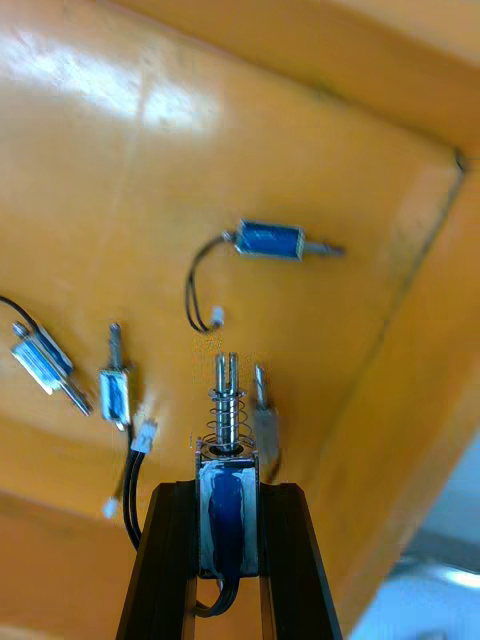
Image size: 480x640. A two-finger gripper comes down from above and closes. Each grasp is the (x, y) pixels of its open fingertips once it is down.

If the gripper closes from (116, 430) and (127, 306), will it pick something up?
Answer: Yes

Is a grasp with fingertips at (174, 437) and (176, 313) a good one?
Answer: No

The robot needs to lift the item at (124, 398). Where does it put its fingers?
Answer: [[84, 370], [153, 371]]

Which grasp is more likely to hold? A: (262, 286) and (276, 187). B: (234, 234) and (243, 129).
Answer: A

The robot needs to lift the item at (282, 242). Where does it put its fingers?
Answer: [[264, 275], [274, 199]]

